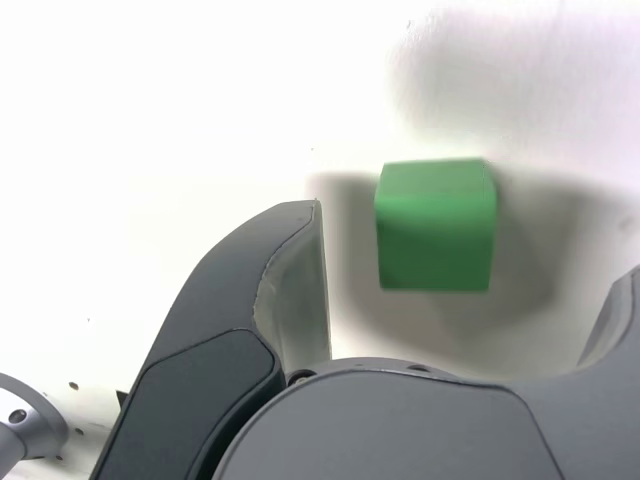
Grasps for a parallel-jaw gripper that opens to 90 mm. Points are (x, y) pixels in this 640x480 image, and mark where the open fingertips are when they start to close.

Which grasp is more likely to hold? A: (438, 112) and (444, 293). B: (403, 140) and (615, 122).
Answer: A

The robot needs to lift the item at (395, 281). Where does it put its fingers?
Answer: [[357, 212], [513, 212]]

